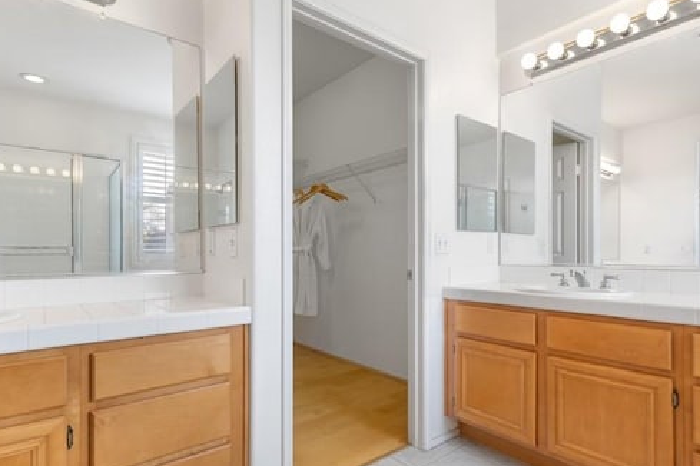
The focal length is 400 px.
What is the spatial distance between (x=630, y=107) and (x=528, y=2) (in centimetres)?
89

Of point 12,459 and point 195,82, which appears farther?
point 195,82

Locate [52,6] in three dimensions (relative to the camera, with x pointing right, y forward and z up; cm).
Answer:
(-118, 172, 90)

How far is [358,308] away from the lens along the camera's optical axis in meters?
3.51

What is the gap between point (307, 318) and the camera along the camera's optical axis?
419 cm

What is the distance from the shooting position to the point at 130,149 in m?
1.86

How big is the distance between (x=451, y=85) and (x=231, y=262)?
153 cm

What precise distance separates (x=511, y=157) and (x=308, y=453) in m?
2.06

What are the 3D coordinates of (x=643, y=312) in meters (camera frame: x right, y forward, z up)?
(1.09, 1.42, -0.30)

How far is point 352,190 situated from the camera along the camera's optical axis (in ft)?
11.7

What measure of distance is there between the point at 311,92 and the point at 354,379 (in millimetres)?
2710

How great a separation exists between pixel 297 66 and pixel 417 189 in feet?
6.38

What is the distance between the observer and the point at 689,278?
1.75 meters

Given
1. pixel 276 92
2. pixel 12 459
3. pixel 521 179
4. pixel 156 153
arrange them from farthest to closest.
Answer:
pixel 521 179 → pixel 156 153 → pixel 276 92 → pixel 12 459

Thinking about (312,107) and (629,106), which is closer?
(629,106)

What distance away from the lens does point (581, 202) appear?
2185 mm

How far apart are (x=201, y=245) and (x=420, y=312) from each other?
1.14 meters

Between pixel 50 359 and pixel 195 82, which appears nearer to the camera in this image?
pixel 50 359

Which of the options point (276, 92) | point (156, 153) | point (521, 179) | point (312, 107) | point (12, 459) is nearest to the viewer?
point (12, 459)

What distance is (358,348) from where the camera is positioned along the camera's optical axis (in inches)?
138

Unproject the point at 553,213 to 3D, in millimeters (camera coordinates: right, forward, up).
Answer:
(1197, 2304, 109)

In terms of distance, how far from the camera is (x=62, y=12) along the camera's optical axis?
68.4 inches

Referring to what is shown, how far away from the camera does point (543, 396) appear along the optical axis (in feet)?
5.58
